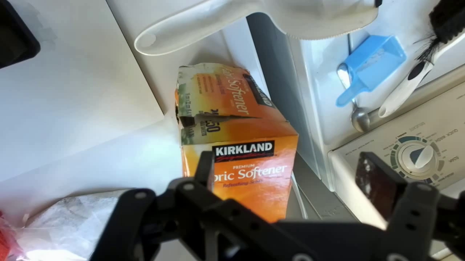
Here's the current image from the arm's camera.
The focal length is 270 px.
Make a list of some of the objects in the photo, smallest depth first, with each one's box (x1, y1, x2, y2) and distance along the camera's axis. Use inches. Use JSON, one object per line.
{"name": "orange fabric softener box", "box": [175, 63, 298, 223], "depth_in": 9.8}
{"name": "black plastic object", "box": [0, 0, 40, 69], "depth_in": 10.6}
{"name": "white plastic scoop", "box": [134, 0, 378, 55], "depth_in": 14.2}
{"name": "red plastic bag", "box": [0, 212, 23, 261], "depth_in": 15.0}
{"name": "white plastic bag", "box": [11, 190, 125, 261], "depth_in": 15.9}
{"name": "black bristle brush", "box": [379, 0, 465, 117], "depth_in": 16.5}
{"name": "blue plastic scoop", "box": [336, 35, 407, 107], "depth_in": 17.3}
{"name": "white washing machine", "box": [248, 0, 465, 228], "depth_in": 19.8}
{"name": "metal spoon", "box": [337, 63, 370, 132], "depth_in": 20.0}

